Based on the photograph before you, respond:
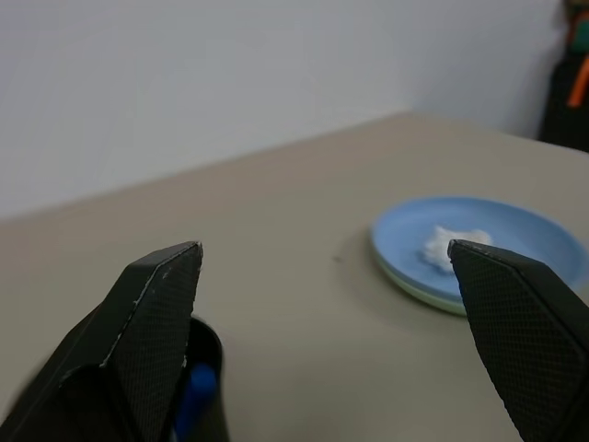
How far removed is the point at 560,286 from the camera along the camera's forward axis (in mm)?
68

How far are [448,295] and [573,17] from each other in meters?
1.166

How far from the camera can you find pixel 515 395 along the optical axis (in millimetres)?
73

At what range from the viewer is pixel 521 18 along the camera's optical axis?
913 mm

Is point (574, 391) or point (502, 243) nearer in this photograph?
point (574, 391)

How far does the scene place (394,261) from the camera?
0.350 m

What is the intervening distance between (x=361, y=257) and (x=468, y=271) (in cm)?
30.1

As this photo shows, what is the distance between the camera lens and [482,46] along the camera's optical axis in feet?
2.916

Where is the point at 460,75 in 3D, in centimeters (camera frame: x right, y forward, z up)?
(40.9, 89.6, 36.7)

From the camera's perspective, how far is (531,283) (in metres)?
0.070

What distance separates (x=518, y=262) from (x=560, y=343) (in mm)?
19

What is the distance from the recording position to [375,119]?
0.835 m

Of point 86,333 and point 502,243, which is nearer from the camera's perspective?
point 86,333

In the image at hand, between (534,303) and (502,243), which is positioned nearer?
(534,303)

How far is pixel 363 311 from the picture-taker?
0.322 metres

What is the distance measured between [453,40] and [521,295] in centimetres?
94.4

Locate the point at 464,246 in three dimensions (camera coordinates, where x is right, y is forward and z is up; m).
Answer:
(0.045, 0.096, -0.006)

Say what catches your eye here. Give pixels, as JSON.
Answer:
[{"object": "cup", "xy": [209, 369]}, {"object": "blue marker", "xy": [191, 398]}]
